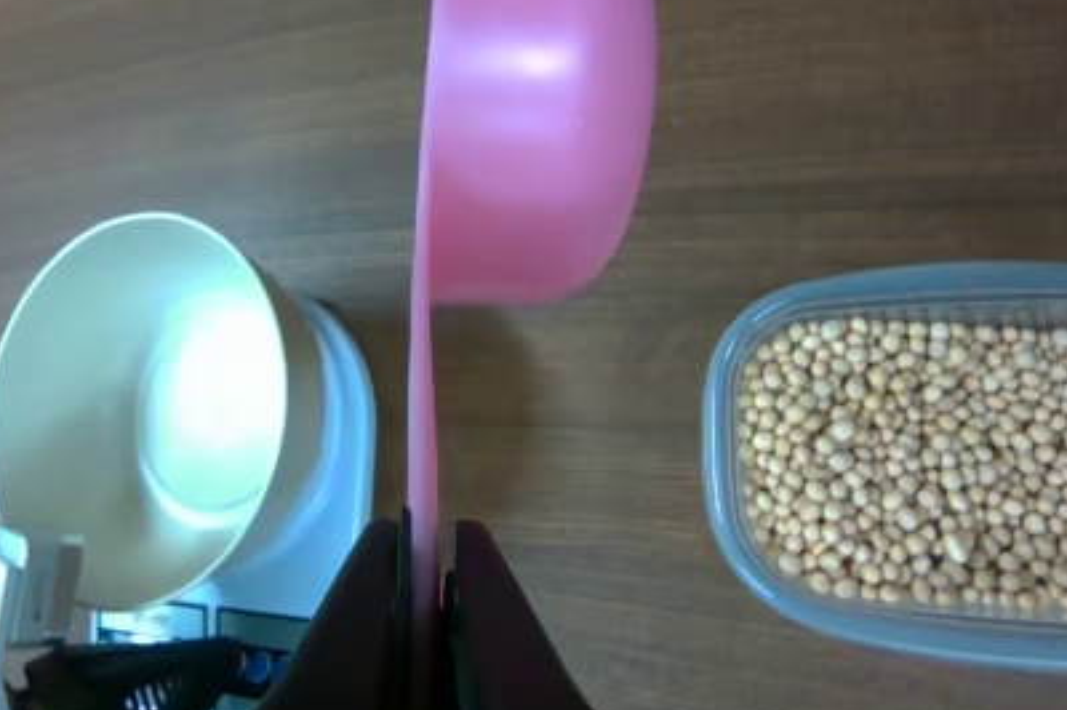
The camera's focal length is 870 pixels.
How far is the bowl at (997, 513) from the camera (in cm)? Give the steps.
Physical size ≈ 12.2 cm
Edge pixels: (997, 262), (997, 665)
Size in the image = 665 - 262 = 403 px
Distance from the camera = focal length · physical size / size in the image = 870 · 12.2 / 403 = 26.3 cm
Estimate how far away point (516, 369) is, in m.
0.41
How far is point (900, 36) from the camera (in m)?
0.39
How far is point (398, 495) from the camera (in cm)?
41.5
